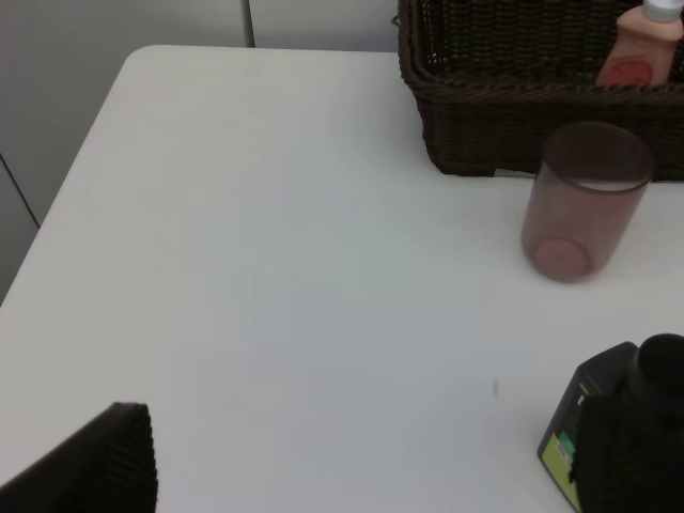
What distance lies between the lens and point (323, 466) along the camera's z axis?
373 millimetres

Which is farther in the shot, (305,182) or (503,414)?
(305,182)

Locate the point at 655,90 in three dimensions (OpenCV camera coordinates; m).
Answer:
(0.210, -0.116, 0.446)

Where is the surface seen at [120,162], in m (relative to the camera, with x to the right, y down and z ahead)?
(-0.188, -0.081, 0.540)

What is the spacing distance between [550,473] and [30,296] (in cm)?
35.6

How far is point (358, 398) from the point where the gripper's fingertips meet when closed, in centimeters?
28.2

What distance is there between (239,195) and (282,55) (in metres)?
0.20

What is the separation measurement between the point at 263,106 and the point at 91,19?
242 millimetres

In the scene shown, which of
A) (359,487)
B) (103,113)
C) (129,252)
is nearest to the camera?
(359,487)

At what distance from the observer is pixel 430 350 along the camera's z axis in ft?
1.39

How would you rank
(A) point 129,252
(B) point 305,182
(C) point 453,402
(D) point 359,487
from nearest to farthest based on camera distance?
(D) point 359,487 → (C) point 453,402 → (A) point 129,252 → (B) point 305,182

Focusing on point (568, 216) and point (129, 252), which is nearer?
point (568, 216)

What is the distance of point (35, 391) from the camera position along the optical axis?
0.40m

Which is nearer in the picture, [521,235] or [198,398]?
[198,398]

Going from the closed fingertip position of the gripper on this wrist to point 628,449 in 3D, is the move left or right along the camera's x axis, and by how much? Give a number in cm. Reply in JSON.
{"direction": "right", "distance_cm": 4.0}

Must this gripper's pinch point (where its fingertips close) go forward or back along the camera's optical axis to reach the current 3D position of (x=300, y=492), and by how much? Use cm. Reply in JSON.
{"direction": "forward", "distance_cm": 24.0}

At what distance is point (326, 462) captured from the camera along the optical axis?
14.74 inches

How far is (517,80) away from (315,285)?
0.30 m

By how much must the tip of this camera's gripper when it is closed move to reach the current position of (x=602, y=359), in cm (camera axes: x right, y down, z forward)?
(11.7, 1.7, 18.4)

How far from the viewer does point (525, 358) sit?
419 mm

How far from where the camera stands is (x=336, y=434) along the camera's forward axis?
385mm

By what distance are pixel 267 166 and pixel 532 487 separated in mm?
318

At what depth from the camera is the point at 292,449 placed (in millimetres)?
379

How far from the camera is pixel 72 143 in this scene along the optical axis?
0.83 m

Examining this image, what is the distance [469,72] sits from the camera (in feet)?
2.00

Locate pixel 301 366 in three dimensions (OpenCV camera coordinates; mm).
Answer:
(-29, 68, 415)
